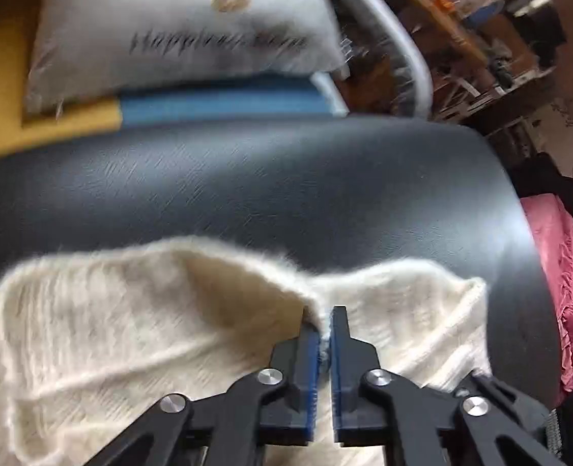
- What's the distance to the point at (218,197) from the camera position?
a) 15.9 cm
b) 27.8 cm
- a)
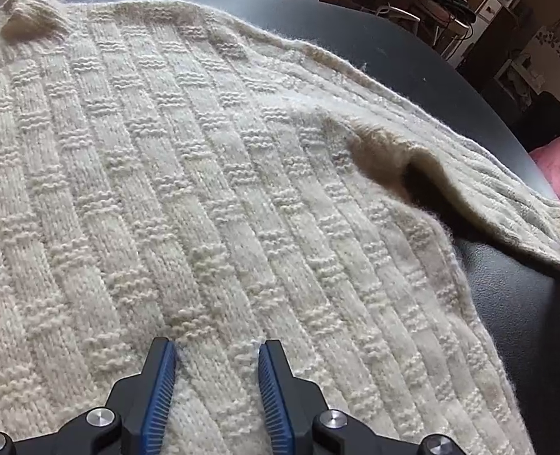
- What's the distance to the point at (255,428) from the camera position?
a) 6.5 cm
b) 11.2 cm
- b)
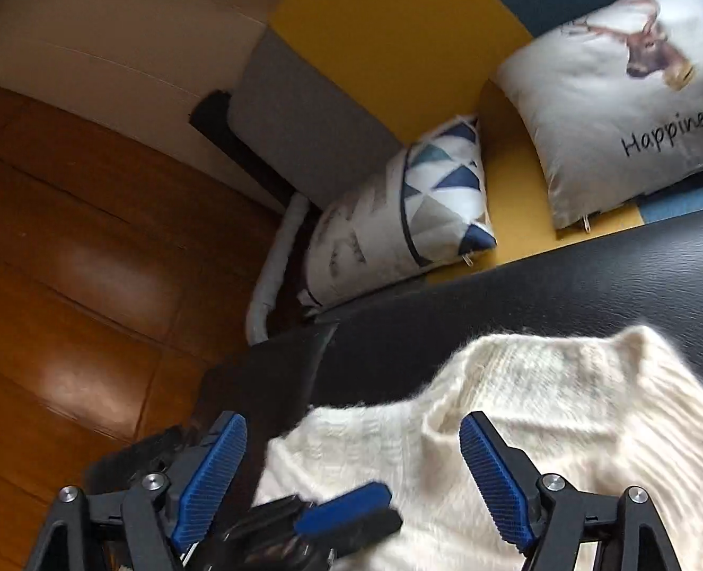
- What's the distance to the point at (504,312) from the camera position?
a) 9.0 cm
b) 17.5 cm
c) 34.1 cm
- b)
